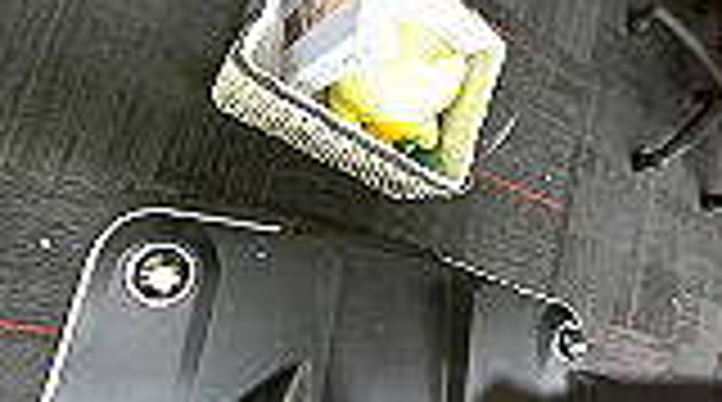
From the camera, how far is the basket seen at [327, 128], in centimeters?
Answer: 55.1
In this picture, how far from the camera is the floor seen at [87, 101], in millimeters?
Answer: 549
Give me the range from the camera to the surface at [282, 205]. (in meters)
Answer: 0.677
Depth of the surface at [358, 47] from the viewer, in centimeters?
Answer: 44.7
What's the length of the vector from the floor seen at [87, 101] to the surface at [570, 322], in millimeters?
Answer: 742
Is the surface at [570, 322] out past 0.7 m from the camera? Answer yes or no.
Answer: no
